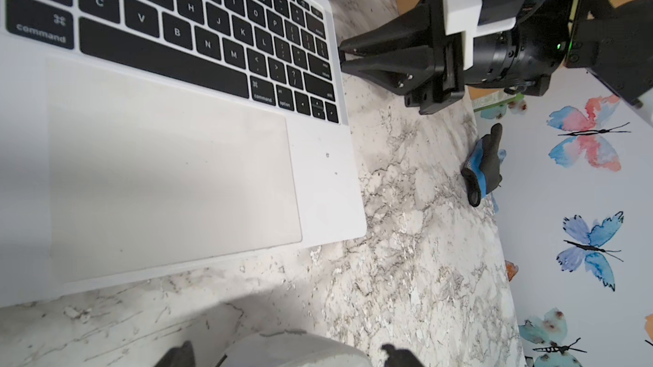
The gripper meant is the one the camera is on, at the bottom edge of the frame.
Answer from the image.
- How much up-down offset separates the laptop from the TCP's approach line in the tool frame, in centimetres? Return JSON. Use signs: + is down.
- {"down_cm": -5.2}
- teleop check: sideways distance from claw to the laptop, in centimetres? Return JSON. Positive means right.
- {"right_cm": -8.5}
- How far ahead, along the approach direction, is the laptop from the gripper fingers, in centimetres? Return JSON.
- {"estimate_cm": 7.2}
